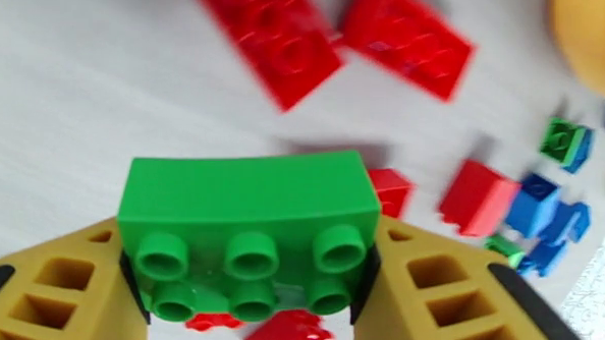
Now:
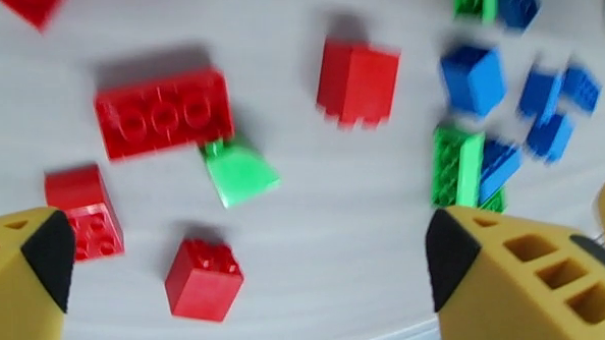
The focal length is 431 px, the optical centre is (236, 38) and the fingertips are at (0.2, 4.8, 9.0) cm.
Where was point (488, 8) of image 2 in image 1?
[570, 155]
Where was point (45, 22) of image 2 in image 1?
[293, 103]
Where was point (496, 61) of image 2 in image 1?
[555, 196]
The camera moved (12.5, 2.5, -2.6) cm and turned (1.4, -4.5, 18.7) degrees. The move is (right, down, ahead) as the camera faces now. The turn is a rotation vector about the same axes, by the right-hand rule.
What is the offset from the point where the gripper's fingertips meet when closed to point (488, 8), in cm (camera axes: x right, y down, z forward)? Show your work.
In image 1: (570, 155)
Lens distortion: too large to triangulate
Estimated depth ≈ 23.9 cm
Right of the camera ≈ 16.2 cm
Down from the camera ≈ -1.9 cm
From the fingertips = (right, down, depth) - fingertips = (16.2, -1.9, 23.9) - (0.2, 4.8, 9.0) = (16.0, -6.7, 14.9) cm
Between the fingers? no
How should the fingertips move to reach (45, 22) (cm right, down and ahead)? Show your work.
In image 1: (293, 103)
Lens distortion: small
With the camera's turn undone = (293, 103) rotated by (-1.4, 4.5, -18.7) degrees = (348, 87)
Shift in x = 348 - 45 = 303 px
Pixels from centre = 348 - 236 = 112 px
Depth = (focal length * move right - pixels from centre * move ahead) / shift = (431 * 12.5 - 112 * (-2.6)) / 303 = (5387.5 - (-291.2)) / 303 = 5678.7 / 303 = 18.7 cm
Right of the camera ≈ -9.0 cm
Down from the camera ≈ -0.7 cm
From the fingertips = (right, down, depth) - fingertips = (-9.0, -0.7, 18.7) - (0.2, 4.8, 9.0) = (-9.2, -5.5, 9.7) cm
Between the fingers? no
